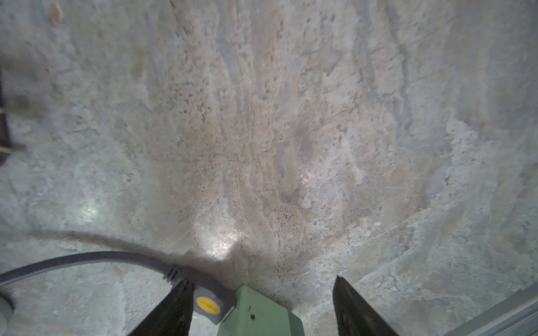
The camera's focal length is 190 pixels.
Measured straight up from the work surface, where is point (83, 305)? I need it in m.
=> 0.000 m
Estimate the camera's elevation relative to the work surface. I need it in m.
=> 0.088 m
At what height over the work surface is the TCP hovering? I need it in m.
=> 0.017 m
